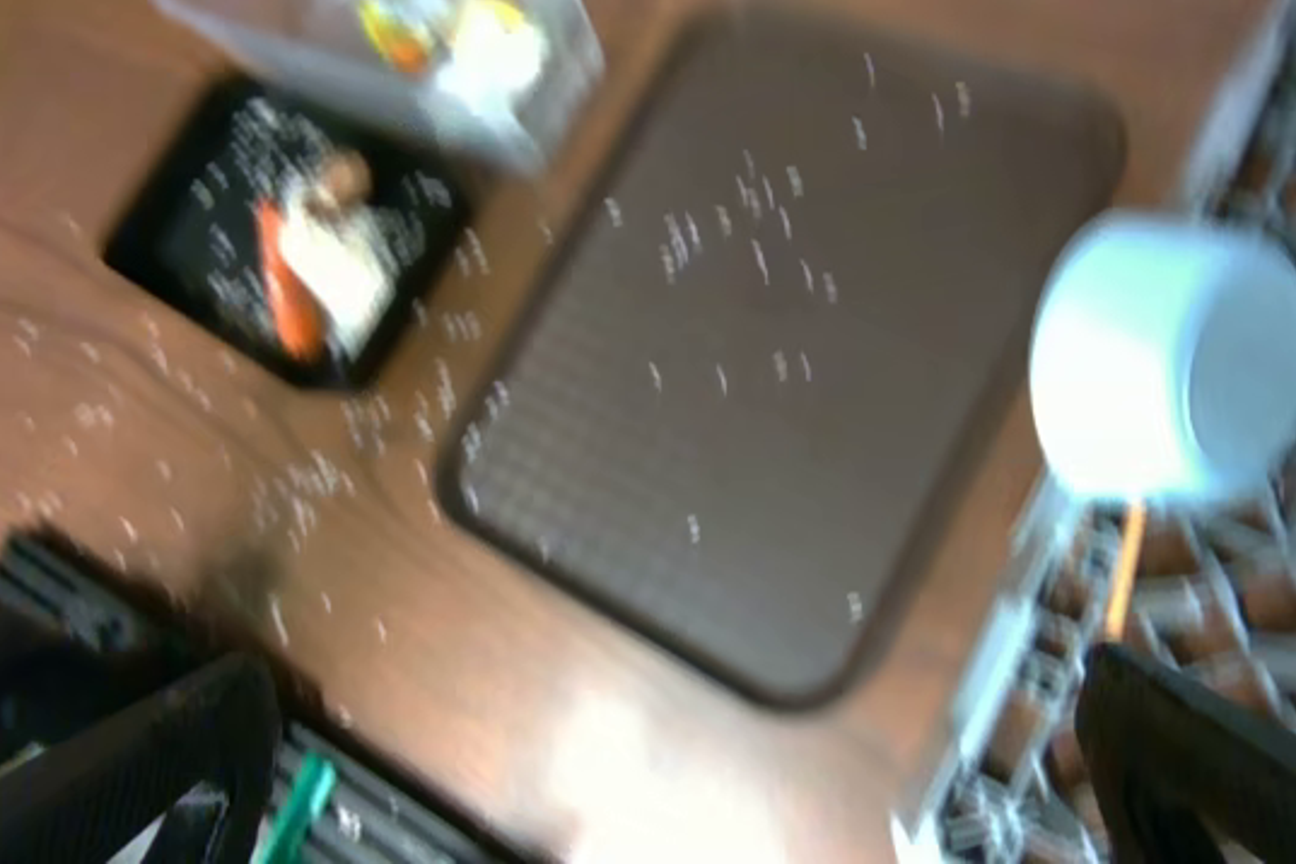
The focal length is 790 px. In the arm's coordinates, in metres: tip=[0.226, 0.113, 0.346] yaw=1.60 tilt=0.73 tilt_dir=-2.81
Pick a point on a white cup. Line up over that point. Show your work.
White cup: at (1174, 341)
Where the gripper would land: (850, 656)
Offset right in the picture: about 0.124 m
Offset up in the picture: about 0.108 m
Picture right, in the arm's axes = (cos(yaw), sin(yaw)) = (cos(1.60), sin(1.60)) = (-0.029, 1.000)
Picture up, in the arm's axes = (-sin(yaw), cos(yaw)) = (-1.000, -0.029)
Move = offset right * picture right + offset up * picture up = 0.124 * (-0.029, 1.000) + 0.108 * (-1.000, -0.029) = (-0.112, 0.121) m
New position = tip + move = (0.226, 0.113) + (-0.112, 0.121) = (0.114, 0.234) m
Distance to move = sqrt((-0.112)^2 + 0.121^2) = 0.165 m
Lined up before the move (within 0.02 m)? 0.165 >= 0.02, so no
